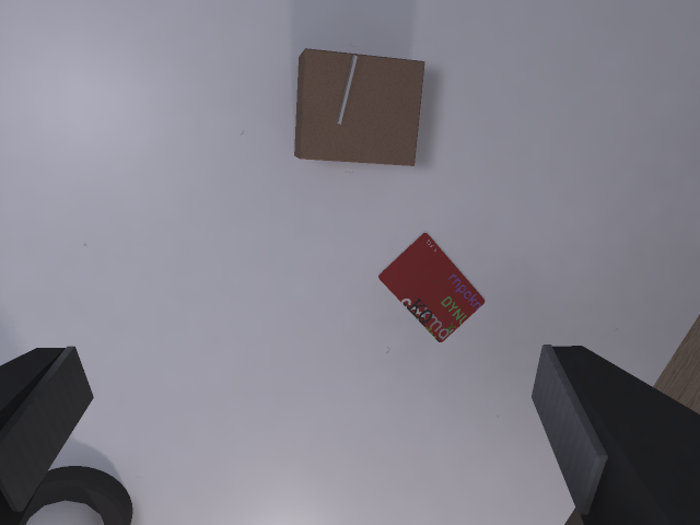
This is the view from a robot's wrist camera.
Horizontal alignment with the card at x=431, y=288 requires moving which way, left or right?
Right
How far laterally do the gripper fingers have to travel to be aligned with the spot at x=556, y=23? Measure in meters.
Right 0.16 m
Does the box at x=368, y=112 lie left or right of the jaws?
Right
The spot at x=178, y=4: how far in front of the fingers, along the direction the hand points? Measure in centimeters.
30 cm
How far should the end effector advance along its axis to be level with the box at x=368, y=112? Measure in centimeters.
27 cm
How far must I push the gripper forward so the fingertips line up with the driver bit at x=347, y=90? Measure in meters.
0.26 m
